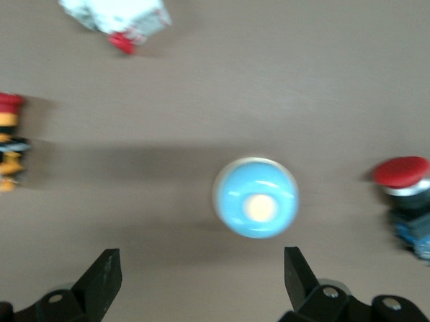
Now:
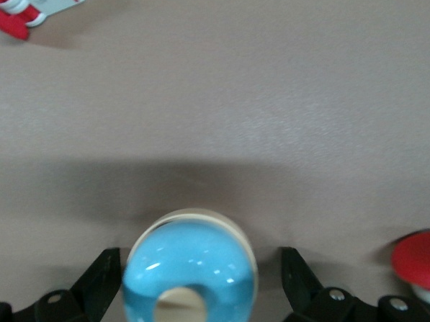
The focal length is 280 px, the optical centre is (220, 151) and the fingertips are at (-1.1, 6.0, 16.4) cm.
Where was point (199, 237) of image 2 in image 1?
[262, 169]
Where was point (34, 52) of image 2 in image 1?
[140, 62]
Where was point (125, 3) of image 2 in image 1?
[197, 25]
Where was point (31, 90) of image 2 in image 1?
[142, 89]
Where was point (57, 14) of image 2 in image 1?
[154, 36]
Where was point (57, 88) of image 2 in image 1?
[159, 86]
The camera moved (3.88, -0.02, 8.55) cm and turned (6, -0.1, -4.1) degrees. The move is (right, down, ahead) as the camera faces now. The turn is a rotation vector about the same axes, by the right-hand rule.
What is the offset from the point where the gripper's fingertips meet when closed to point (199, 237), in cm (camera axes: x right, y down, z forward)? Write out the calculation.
Same point in image 1: (262, 169)
Lens distortion: small
With the camera's turn undone = (262, 169) rotated by (-6, 0.1, 4.1) degrees = (261, 202)
Parallax in x = 261 - 199 = 62 px
Pixels from centre = 261 - 220 = 41 px
Depth = (focal length * move right - pixels from centre * move ahead) / parallax = (280 * 3.88 - 41 * 8.55) / 62 = (1086.4 - 350.55) / 62 = 735.85 / 62 = 11.9 cm
Right of the camera = (x - centre x) * depth / focal length = (199 - 220) * 11.9 / 280 = -0.9 cm
Down from the camera = (y - centre y) * depth / focal length = (237 - 151) * 11.9 / 280 = 3.7 cm
Offset = (right, down, depth) - fingertips = (-0.9, 3.7, 11.9) - (-1.1, 6.0, 16.4) = (0.2, -2.3, -4.5) cm
If I closed now, would that point be between the fingertips? no
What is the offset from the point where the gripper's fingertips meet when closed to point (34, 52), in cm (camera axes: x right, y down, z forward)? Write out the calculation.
Same point in image 1: (140, 62)
Lens distortion: small
With the camera's turn undone = (140, 62) rotated by (-6, 0.1, 4.1) degrees = (148, 88)
Parallax in x = 148 - 34 = 114 px
Pixels from centre = 148 - 220 = -72 px
Depth = (focal length * move right - pixels from centre * move ahead) / parallax = (280 * 3.88 - (-72) * 8.55) / 114 = (1086.4 - (-615.6)) / 114 = 1702 / 114 = 14.9 cm
Right of the camera: about -10.0 cm
Down from the camera: about -5.4 cm
Offset = (right, down, depth) - fingertips = (-10.0, -5.4, 14.9) - (-1.1, 6.0, 16.4) = (-8.9, -11.4, -1.5) cm
If I closed now, would that point be between the fingertips? no
